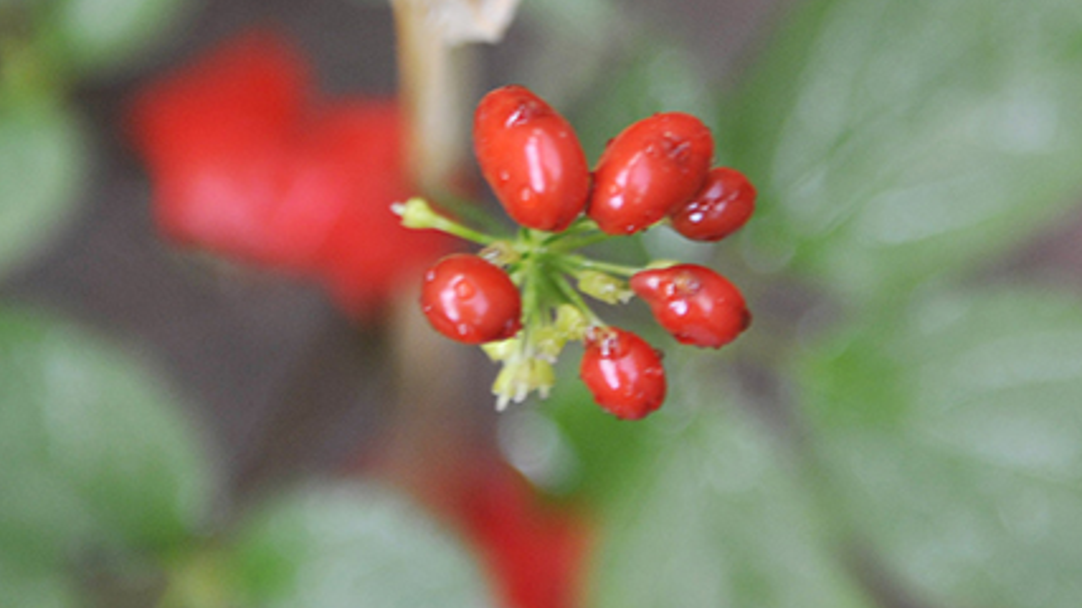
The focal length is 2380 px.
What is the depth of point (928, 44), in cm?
24.6
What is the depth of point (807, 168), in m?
0.254
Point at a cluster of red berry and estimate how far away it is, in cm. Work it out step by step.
Pixel: (571, 219)
Endpoints: (421, 305), (753, 193)
Apparent span = √((753 - 421)² + (305 - 193)²) = 350 px
Actual span ≈ 2.3 cm
Distance from the camera = focal length × actual span / apparent span = 2380 × 2.3 / 350 = 15.6 cm
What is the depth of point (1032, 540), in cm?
24.5
